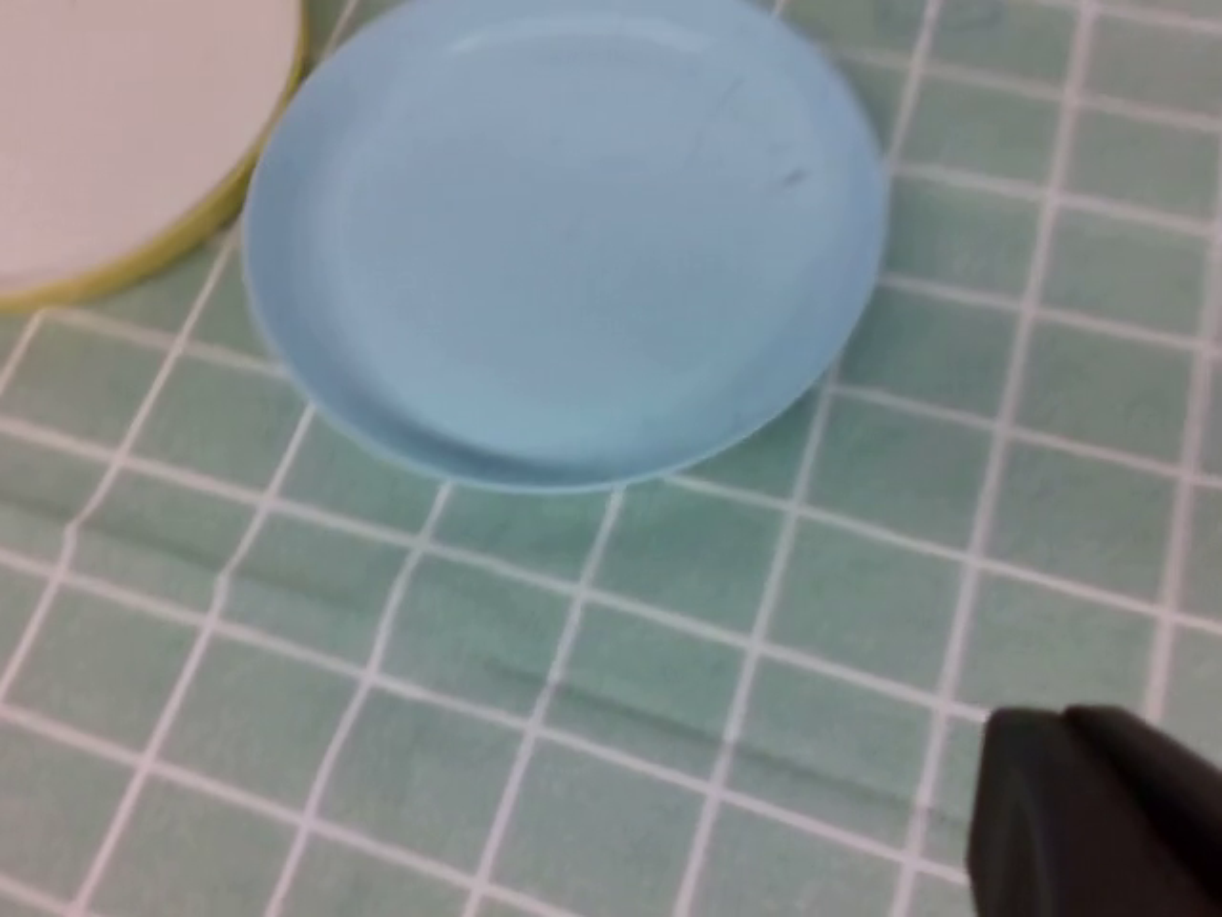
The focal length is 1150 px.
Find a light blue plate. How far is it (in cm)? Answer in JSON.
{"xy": [566, 237], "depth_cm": 36.5}
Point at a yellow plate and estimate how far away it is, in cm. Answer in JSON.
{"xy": [218, 205], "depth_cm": 37.5}
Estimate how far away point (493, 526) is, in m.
0.330
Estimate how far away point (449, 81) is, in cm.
39.2
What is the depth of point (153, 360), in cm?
36.4
